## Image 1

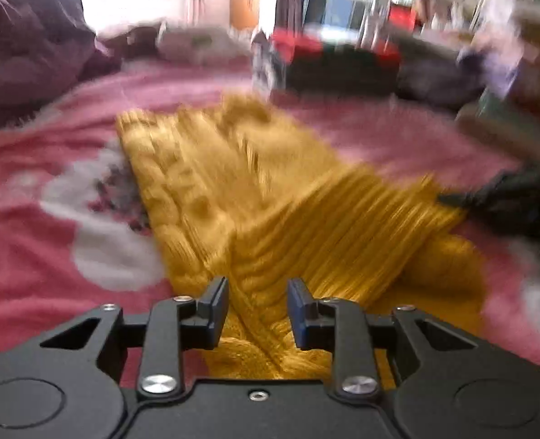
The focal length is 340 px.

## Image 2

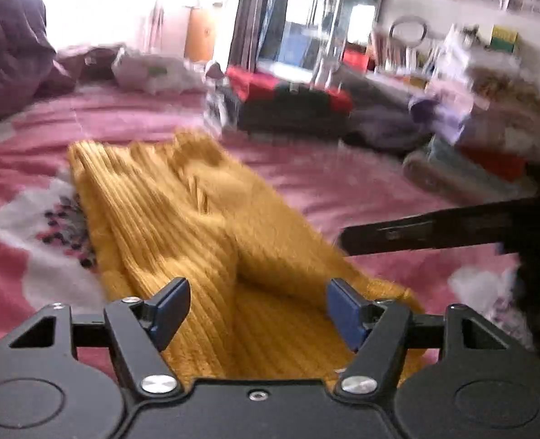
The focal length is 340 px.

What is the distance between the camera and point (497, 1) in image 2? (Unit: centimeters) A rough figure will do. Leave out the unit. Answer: 117
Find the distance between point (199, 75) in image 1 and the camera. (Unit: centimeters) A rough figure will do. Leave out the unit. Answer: 64
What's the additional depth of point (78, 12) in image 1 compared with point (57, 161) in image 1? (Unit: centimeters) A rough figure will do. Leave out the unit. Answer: 25
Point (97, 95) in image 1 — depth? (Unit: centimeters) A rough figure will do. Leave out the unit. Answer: 53
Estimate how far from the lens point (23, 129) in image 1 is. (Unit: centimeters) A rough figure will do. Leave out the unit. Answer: 43
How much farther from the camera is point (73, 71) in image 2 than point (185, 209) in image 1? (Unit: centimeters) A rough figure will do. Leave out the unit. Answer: 49
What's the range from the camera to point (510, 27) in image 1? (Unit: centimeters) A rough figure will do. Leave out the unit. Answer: 35
